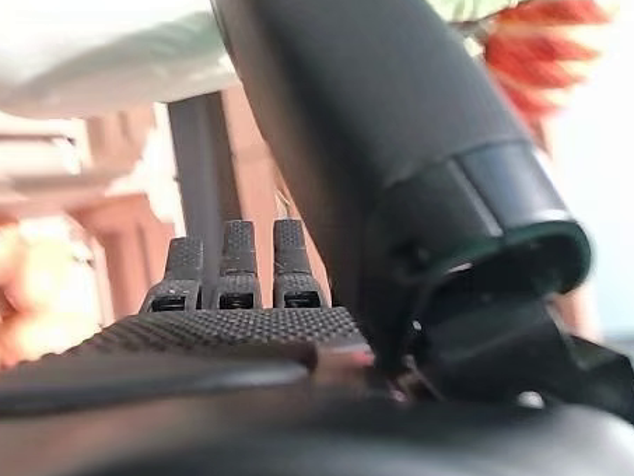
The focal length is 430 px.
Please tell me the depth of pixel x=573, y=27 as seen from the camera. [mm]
around 387 mm

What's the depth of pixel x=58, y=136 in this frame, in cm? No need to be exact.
around 42 cm

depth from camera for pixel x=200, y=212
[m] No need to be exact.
around 0.42 m

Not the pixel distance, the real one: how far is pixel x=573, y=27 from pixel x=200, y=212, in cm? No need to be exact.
around 38 cm

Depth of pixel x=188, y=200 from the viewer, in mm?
around 423 mm

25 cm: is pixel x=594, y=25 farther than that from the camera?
yes

